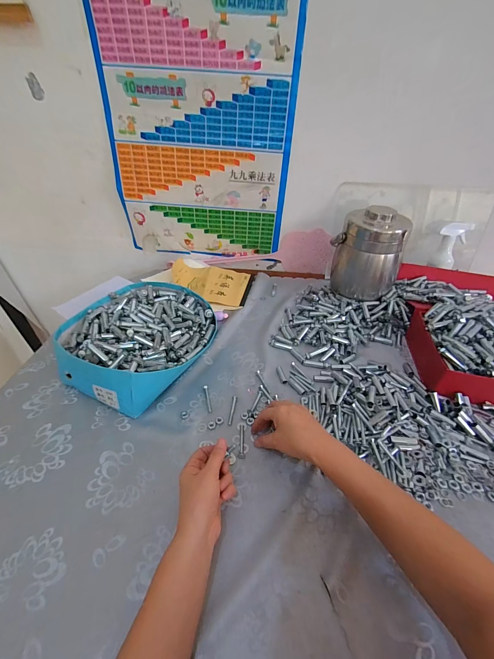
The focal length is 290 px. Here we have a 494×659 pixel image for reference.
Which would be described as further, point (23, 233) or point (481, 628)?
point (23, 233)

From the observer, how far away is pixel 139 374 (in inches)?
18.39

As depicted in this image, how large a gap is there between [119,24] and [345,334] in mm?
819

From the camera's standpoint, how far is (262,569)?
343 mm

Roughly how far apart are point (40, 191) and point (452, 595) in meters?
1.20

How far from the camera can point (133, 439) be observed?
471 millimetres

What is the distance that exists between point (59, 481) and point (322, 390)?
0.45 metres

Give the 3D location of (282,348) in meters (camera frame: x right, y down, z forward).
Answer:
(0.079, 0.043, 0.633)

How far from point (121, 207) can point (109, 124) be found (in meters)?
0.20

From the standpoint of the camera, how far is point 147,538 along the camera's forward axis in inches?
14.44

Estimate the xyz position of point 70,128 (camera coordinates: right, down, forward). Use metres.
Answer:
(-0.458, -0.519, 0.742)

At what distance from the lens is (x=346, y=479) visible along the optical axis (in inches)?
13.76

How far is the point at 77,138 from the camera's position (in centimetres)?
75.2

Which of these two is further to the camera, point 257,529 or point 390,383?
point 390,383

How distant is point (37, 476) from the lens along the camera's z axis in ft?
1.39

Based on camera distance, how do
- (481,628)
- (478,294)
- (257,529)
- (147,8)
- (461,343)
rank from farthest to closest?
(478,294) > (147,8) > (461,343) > (257,529) > (481,628)

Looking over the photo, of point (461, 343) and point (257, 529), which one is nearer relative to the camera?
point (257, 529)

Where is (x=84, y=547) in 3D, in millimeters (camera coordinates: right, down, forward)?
(-203, 273, 359)

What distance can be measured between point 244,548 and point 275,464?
11.8cm

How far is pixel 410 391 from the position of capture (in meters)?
0.53

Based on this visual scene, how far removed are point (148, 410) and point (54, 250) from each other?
0.79m

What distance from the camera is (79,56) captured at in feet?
2.13

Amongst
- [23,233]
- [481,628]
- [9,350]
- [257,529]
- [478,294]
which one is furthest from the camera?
[9,350]
